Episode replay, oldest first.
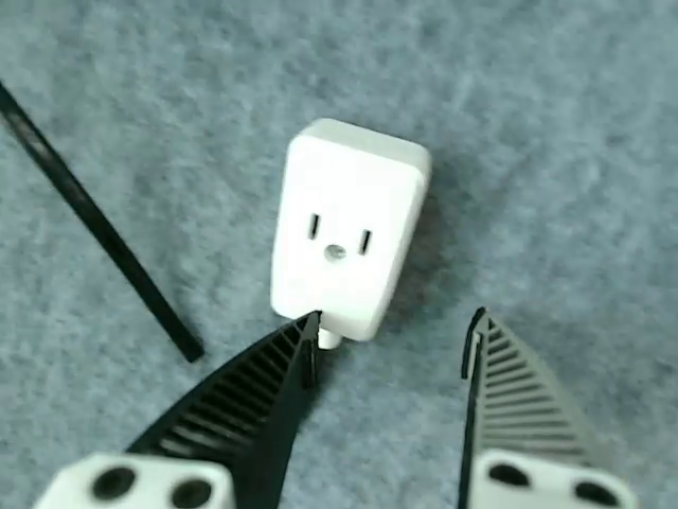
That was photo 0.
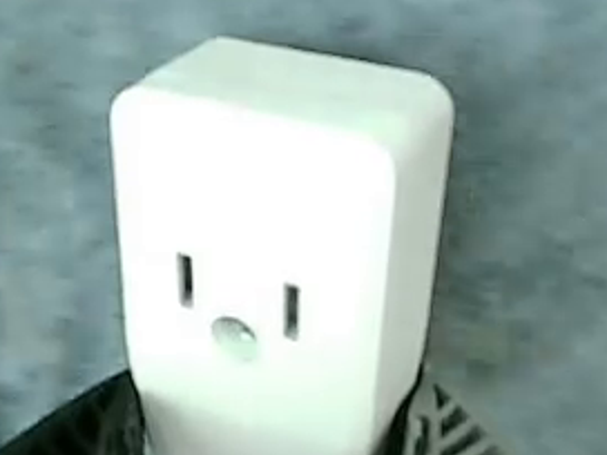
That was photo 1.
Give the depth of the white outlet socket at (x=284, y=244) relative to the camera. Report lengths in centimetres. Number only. 10.2
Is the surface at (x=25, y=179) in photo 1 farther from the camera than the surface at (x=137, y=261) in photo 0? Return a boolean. False
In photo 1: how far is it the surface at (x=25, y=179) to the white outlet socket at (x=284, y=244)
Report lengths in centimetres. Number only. 3.4
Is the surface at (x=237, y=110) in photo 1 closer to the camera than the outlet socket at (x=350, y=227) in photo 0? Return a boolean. True
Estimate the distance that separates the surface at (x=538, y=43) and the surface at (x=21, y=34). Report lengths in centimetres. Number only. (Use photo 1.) 5.7
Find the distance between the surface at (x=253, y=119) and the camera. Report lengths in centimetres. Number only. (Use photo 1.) 9.7
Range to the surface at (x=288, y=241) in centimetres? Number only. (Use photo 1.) 10.2
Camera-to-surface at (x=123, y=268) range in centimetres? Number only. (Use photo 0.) 13.6
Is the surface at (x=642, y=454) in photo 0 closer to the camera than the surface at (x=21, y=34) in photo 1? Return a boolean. False
